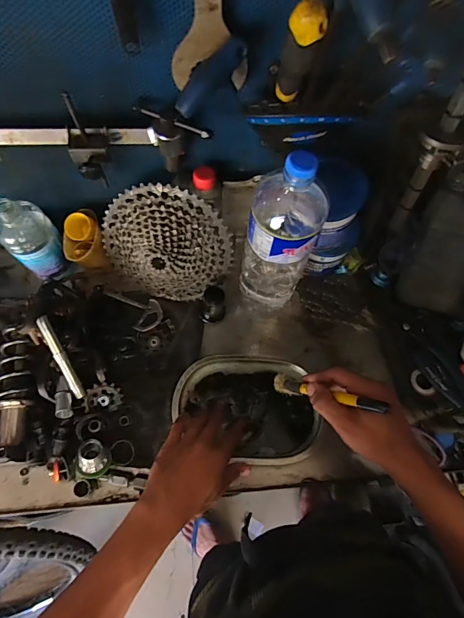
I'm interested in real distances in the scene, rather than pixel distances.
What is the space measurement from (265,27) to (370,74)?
0.115 meters

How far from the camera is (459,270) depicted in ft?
1.742

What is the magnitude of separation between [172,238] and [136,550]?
37.9 centimetres

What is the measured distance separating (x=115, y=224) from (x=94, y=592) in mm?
443

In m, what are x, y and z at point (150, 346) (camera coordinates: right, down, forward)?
(-0.130, 0.060, 0.613)

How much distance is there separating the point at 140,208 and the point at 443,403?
1.654 ft

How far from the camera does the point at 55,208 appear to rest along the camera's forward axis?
1.938 ft

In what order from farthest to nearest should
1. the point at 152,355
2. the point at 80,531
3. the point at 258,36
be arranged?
1. the point at 80,531
2. the point at 152,355
3. the point at 258,36

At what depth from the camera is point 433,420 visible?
22.72 inches

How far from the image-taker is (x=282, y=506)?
4.188 ft

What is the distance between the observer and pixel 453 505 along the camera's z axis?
1.238ft

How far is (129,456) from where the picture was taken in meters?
0.552

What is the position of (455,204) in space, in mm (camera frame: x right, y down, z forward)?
(285, -133, 488)

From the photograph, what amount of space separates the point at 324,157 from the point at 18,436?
22.64 inches

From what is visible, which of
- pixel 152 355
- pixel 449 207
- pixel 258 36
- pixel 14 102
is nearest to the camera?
pixel 258 36

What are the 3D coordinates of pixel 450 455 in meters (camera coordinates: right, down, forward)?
(0.323, 0.217, 0.567)

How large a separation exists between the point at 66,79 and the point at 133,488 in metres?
0.510

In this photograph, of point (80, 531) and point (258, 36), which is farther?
point (80, 531)

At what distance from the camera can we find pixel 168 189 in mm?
522

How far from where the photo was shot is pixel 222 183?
1.824ft

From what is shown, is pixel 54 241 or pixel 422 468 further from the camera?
pixel 54 241

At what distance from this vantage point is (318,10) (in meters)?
0.287

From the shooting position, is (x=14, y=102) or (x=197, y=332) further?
(x=197, y=332)
